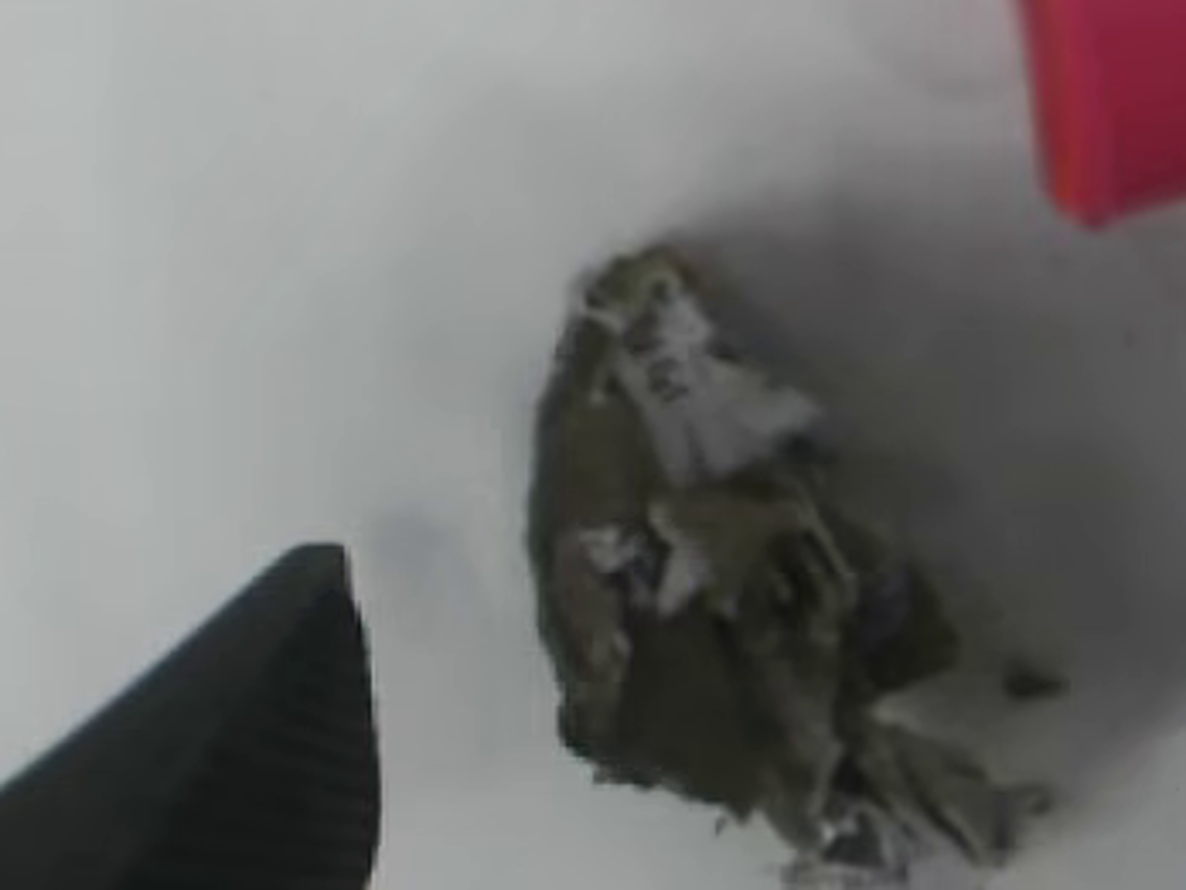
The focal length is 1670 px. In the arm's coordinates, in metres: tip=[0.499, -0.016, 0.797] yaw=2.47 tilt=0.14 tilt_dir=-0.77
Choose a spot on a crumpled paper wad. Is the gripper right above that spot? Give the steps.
Crumpled paper wad: pixel (727, 591)
Spot straight below the gripper: (787, 586)
Offset right in the image ≈ -0.003 m
Offset up in the image ≈ 0.007 m
Image right, in the arm's axes = (cos(yaw), sin(yaw)) = (cos(2.47), sin(2.47)) = (-0.783, 0.622)
Image up, in the arm's axes = (-sin(yaw), cos(yaw)) = (-0.622, -0.783)
Move = offset right × image right + offset up × image up = -0.003 × (-0.783, 0.622) + 0.007 × (-0.622, -0.783) = (-0.002, -0.007) m
Goal = tip + move = (0.499, -0.016) + (-0.002, -0.007) = (0.497, -0.023) m
Distance to move = √((-0.002)² + (-0.007)²) = 0.007 m
Lined up (within 0.02 m)? 0.007 < 0.02, so yes
